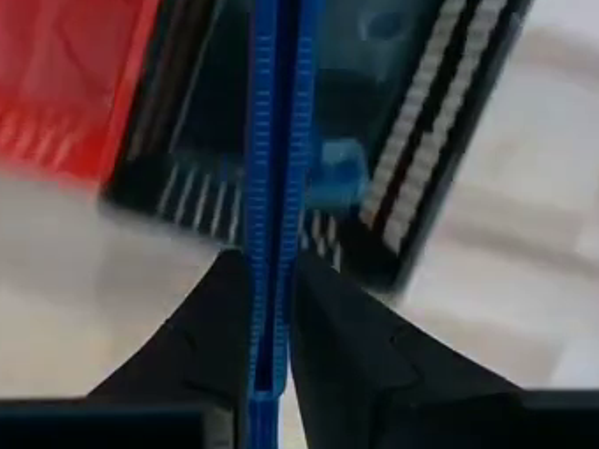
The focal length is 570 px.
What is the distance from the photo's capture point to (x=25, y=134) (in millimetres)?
197

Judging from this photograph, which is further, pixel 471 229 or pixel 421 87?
pixel 471 229

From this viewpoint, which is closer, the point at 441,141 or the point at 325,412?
the point at 325,412

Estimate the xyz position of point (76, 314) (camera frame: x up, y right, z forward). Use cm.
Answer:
(-4.2, -10.3, 25.7)

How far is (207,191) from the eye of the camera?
0.23 meters

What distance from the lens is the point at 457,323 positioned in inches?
10.97

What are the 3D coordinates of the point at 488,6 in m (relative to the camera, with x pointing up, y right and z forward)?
(0.075, 0.064, 0.201)

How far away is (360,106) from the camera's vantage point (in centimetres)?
23.9

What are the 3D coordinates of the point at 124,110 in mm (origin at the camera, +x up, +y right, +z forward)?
(37, -56, 177)

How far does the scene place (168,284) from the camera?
0.26 metres

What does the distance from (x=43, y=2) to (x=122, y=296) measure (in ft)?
0.43

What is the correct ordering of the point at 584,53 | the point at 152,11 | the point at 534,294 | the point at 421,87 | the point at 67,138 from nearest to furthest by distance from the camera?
the point at 152,11 < the point at 67,138 < the point at 421,87 < the point at 584,53 < the point at 534,294

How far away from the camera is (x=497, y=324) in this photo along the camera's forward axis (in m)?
0.28

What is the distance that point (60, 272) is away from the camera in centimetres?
25.0

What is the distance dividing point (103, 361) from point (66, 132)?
115mm

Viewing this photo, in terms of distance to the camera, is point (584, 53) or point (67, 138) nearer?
point (67, 138)

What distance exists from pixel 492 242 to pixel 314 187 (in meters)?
0.09

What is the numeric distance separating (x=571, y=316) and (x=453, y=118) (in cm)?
13.2

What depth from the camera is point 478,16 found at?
20.5 centimetres

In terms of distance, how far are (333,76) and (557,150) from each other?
102 mm

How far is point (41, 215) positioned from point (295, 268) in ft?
0.60

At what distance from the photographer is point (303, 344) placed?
3.54 inches

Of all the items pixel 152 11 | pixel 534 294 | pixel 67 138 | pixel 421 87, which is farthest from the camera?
pixel 534 294
